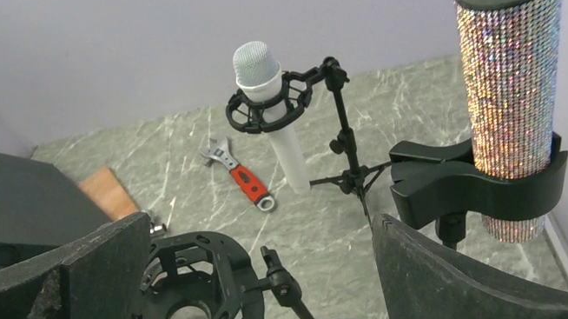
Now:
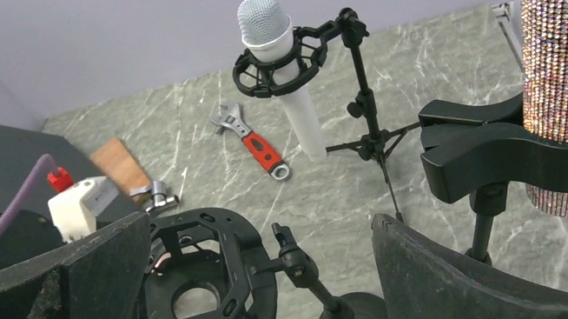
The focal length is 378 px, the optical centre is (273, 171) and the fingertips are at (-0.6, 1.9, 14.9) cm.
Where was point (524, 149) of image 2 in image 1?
[474, 184]
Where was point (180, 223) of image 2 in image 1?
[178, 244]
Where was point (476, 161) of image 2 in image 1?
[436, 193]
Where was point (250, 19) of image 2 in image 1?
[244, 64]
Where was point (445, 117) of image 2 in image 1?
[411, 155]
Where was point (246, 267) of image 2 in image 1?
[237, 285]
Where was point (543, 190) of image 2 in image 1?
[494, 219]
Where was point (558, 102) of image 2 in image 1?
[495, 145]
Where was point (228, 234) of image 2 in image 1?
[222, 254]
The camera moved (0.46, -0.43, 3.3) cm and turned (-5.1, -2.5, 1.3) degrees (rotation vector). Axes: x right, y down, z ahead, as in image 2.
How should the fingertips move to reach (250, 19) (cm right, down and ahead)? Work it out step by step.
Same point in image 1: (244, 64)
Lens distortion: small
Corrected for the turn = (244, 64) rotated by (5.1, 2.5, -1.3) degrees = (257, 27)
Parallax in y = 27 − 19 = 8 px, too small to triangulate
Depth by eye ≈ 33.7 cm
Right of the camera = (x − centre x) × depth / focal length = (250 − 273) × 33.7 / 378 = -2.1 cm
Down from the camera = (y − centre y) × depth / focal length = (19 − 171) × 33.7 / 378 = -13.6 cm
From the fingertips = (right, down, depth) − fingertips = (-2.1, -13.6, 33.7) − (-0.6, 1.9, 14.9) = (-1.5, -15.5, 18.8) cm
If I closed now, would that point be between the fingertips? no
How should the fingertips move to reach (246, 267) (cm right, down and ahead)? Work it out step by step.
Same point in image 1: (237, 285)
Lens distortion: small
Corrected for the turn = (237, 285) rotated by (5.1, 2.5, -1.3) degrees = (256, 249)
Parallax in y = 249 − 267 = -18 px
Pixels from centre = 249 − 171 = 78 px
Depth = (focal length × move down − pixels from centre × move ahead) / parallax = (378 × (-0.43) − 78 × 3.3) / (-18) = (-162.54 − 257.4) / (-18) = -419.94 / (-18) = 23.3 cm
Right of the camera = (x − centre x) × depth / focal length = (246 − 273) × 23.3 / 378 = -1.7 cm
Down from the camera = (y − centre y) × depth / focal length = (267 − 171) × 23.3 / 378 = 5.9 cm
From the fingertips = (right, down, depth) − fingertips = (-1.7, 5.9, 23.3) − (-0.6, 1.9, 14.9) = (-1.1, 4.0, 8.4) cm
If I closed now, would that point be between the fingertips? no
